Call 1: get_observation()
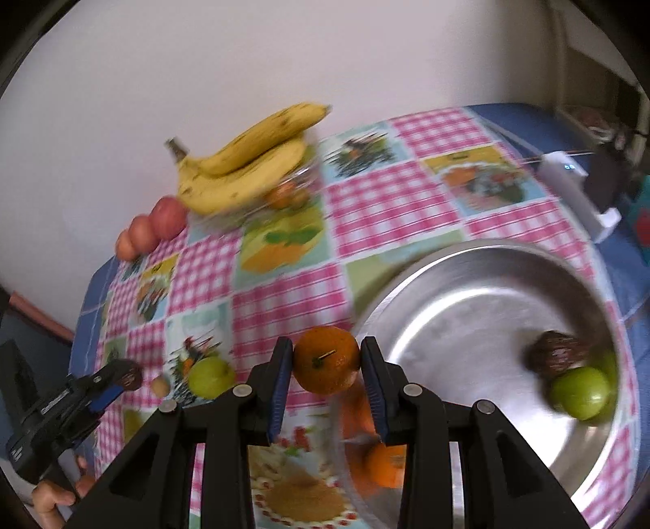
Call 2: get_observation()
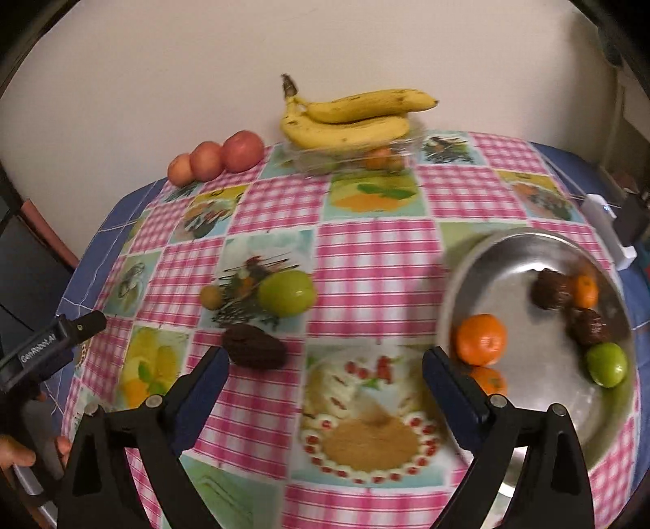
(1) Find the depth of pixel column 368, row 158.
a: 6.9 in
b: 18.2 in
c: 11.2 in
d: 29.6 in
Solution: c
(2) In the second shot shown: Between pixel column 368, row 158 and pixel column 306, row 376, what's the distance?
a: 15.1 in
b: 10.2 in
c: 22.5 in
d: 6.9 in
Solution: b
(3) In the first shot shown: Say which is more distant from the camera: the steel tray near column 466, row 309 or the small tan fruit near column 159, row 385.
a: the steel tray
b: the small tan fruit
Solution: b
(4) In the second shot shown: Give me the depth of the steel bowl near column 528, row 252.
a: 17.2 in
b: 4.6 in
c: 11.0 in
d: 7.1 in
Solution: d
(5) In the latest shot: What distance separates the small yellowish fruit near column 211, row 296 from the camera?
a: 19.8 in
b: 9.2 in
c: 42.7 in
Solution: b
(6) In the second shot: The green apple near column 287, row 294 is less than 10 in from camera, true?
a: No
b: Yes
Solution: b
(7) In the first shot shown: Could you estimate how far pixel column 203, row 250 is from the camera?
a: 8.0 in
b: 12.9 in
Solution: b
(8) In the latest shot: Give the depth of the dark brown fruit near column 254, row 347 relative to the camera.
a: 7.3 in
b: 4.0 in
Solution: a
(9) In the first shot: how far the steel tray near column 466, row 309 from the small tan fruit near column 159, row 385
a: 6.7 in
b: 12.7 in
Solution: b
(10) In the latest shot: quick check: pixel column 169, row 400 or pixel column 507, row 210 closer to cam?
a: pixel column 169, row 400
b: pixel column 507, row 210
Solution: a
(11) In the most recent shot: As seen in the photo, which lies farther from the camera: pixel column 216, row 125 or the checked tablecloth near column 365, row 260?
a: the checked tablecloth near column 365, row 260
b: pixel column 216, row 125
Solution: b
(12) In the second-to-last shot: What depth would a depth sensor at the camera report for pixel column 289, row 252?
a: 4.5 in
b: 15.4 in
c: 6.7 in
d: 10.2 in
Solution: d
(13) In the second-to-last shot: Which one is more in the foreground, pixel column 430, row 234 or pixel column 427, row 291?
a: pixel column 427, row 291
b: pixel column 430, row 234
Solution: a
